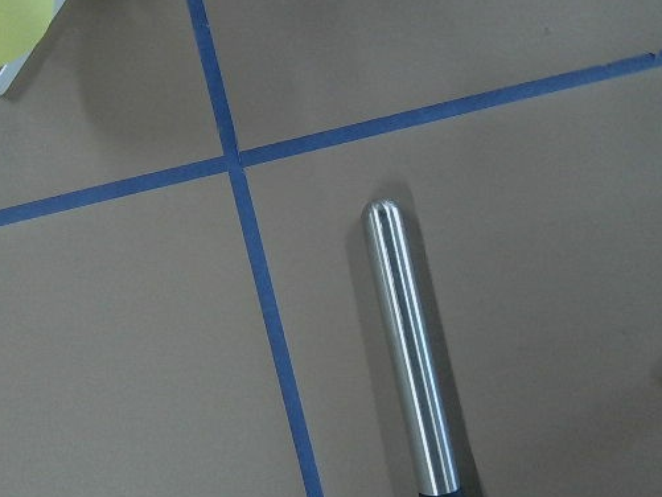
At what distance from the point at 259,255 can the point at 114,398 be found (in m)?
0.123

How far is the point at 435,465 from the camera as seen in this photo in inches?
14.01

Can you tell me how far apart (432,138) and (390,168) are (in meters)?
0.032

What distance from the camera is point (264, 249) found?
1.223 feet

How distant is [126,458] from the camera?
365mm

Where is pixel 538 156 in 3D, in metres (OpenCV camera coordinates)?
(0.127, -0.056, 0.383)

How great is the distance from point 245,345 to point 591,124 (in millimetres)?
251

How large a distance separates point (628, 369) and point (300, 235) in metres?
0.217

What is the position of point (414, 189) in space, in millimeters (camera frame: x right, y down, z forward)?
(51, -36, 378)

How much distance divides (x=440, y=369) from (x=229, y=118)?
20.0cm

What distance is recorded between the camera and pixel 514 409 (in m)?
0.378

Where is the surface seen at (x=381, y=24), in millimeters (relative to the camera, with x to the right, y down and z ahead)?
(30, -137, 380)

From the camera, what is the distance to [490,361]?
0.378 m

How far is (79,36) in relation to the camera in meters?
0.370

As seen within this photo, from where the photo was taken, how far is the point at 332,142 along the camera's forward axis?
1.236 feet

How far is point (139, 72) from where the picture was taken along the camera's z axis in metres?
0.372

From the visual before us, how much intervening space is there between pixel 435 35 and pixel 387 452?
256 mm

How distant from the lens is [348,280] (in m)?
0.375
